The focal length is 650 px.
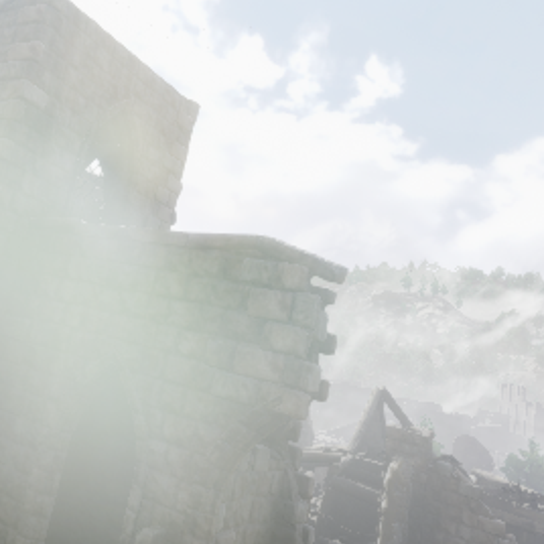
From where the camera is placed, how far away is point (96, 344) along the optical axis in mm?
10826

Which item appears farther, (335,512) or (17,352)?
(335,512)

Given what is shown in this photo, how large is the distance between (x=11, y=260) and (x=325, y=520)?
2051cm

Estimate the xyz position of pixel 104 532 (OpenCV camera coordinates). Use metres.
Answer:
(-3.51, 5.25, 13.66)

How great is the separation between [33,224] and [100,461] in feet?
17.6

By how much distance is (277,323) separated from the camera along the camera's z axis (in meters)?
9.67

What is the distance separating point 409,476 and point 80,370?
15.4 m

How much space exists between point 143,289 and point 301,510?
489 centimetres

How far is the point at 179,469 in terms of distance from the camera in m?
9.79

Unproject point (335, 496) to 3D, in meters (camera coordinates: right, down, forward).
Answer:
(2.26, 9.30, 30.69)

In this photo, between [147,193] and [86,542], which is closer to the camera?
[86,542]

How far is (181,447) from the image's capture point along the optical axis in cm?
985

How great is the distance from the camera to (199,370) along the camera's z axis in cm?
1000

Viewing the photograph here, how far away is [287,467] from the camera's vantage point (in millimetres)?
12591

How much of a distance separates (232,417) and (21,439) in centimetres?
402

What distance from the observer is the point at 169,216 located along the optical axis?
1641 cm

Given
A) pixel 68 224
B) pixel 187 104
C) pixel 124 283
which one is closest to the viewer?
pixel 124 283

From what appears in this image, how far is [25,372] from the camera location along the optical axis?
1130 cm

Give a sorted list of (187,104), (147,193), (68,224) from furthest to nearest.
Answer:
(187,104)
(147,193)
(68,224)

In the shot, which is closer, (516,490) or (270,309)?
(270,309)

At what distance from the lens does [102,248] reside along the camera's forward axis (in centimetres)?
1122

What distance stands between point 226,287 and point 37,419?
161 inches

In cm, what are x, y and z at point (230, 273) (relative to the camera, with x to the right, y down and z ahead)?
(-70, -1, 1014)
